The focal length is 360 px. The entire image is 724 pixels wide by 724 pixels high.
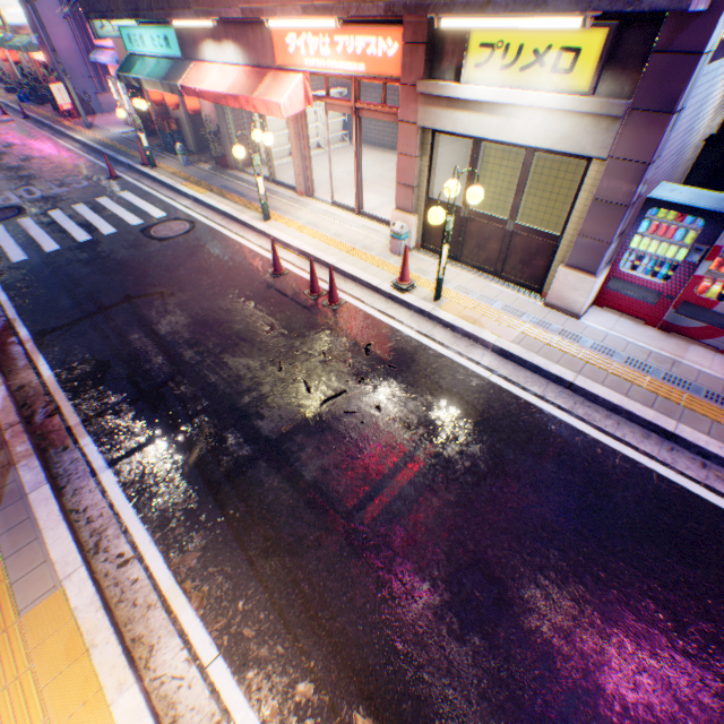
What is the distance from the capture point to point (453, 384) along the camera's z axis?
599 centimetres

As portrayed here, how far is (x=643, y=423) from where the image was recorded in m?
5.22

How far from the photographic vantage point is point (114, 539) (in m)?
4.28

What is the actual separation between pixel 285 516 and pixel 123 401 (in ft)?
11.4

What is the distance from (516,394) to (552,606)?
2.93 meters

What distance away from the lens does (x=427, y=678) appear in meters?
3.35

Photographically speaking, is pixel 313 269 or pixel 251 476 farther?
pixel 313 269

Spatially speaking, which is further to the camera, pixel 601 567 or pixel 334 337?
pixel 334 337

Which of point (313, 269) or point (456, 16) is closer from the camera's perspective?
point (456, 16)

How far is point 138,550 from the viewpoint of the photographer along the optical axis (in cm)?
420

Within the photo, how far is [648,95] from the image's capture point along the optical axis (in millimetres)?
4707

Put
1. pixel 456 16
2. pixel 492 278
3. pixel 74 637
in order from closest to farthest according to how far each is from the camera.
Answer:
pixel 74 637 → pixel 456 16 → pixel 492 278

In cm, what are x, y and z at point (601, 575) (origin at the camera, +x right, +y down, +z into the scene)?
(260, 232, 394)

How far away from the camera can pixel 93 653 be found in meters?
3.36

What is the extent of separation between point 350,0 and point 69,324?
25.6 ft

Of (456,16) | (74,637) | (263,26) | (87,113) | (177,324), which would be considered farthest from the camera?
(87,113)

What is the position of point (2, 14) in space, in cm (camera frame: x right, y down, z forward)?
(-2284, -2212, 2302)

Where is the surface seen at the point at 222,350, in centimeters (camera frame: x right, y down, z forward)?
(-258, -22, 670)

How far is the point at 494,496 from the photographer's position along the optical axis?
4594 mm

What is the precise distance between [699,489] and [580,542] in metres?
1.89

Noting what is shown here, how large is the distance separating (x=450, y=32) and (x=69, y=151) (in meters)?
19.3

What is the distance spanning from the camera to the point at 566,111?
17.4 feet

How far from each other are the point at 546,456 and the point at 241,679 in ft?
14.2
